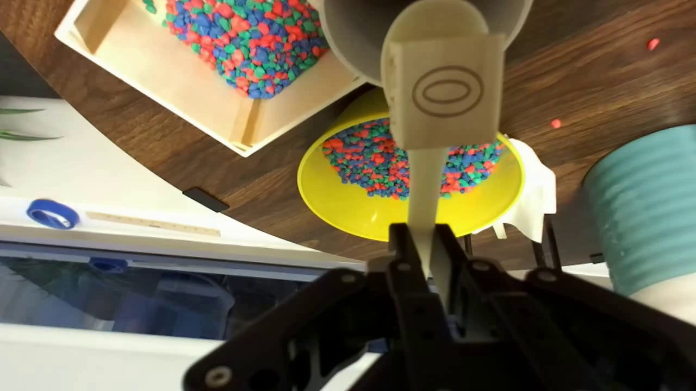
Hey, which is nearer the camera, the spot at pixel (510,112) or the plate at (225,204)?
Not in frame
